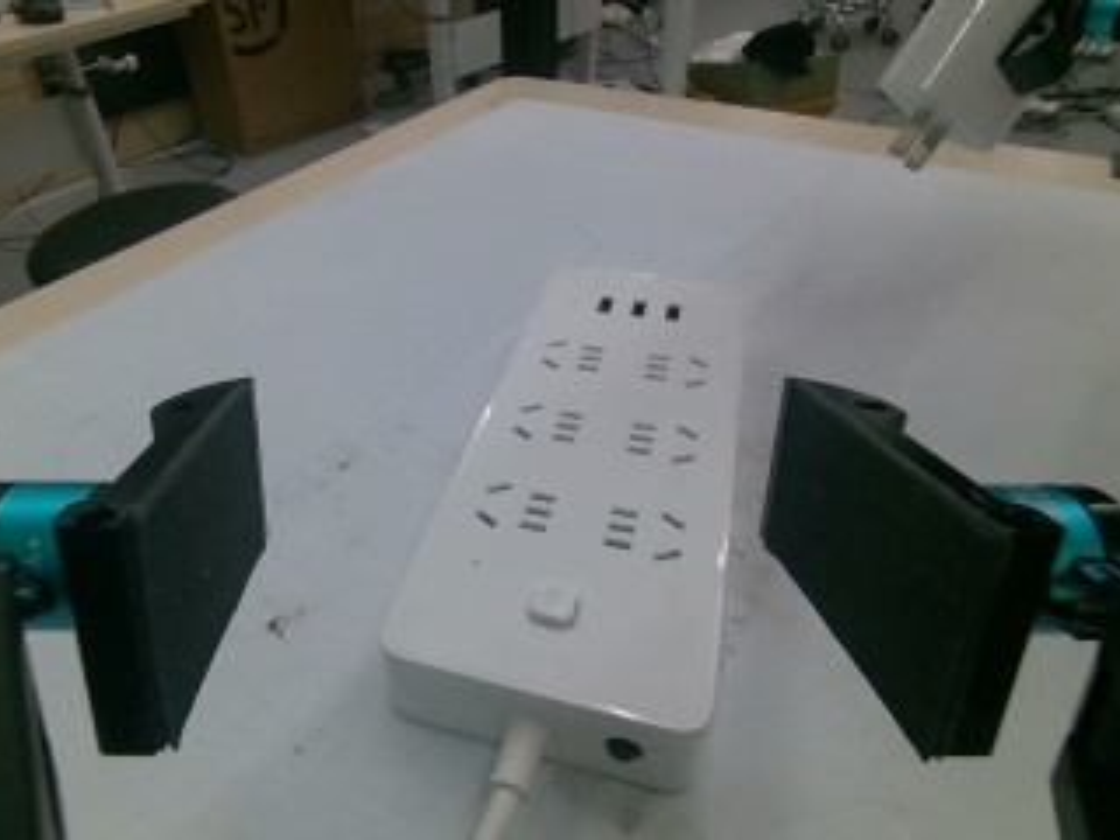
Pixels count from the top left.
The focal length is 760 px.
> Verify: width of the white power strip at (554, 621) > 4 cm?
Yep.
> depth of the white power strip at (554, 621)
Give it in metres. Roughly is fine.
I'd say 0.20 m.
